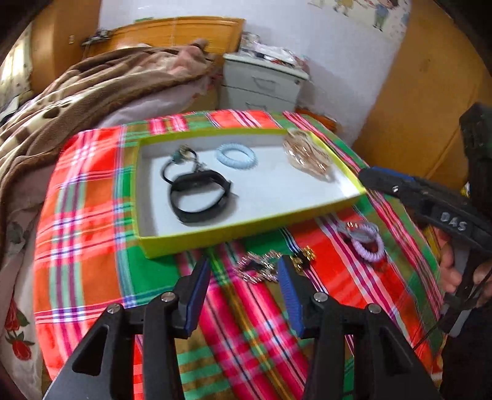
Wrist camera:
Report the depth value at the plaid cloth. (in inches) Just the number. 4.6
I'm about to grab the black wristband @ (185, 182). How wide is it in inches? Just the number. 2.5
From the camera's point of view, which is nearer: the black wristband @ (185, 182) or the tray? black wristband
